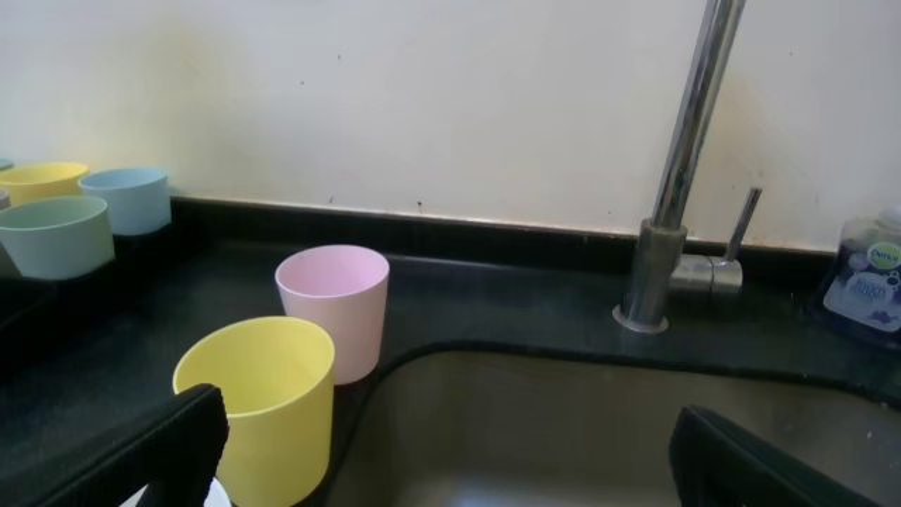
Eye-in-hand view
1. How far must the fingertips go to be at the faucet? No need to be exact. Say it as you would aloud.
thirty-three centimetres
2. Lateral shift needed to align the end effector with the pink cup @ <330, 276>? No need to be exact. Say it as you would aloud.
left nine centimetres
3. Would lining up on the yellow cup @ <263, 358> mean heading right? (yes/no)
no
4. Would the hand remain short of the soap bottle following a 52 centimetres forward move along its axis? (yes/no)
no
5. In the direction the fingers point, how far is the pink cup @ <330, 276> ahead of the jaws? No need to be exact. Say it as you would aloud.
twenty-two centimetres
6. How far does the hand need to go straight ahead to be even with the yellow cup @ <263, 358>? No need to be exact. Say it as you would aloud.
thirteen centimetres
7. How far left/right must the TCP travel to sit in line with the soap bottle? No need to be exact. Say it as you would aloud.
right thirty-four centimetres
